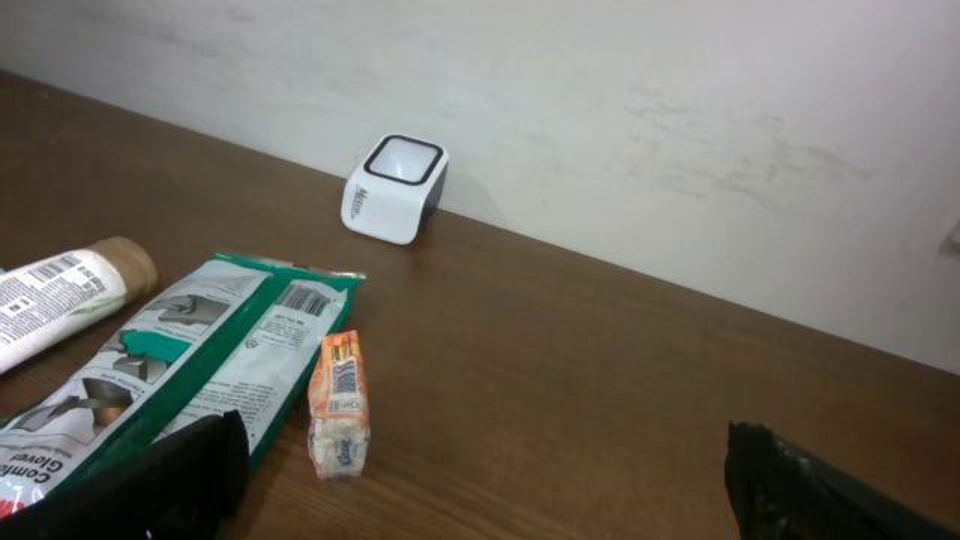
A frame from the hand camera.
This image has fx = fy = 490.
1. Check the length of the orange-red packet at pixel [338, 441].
8.3 cm
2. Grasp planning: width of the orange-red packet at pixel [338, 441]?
3.0 cm
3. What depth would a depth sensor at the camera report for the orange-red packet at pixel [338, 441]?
26.1 cm
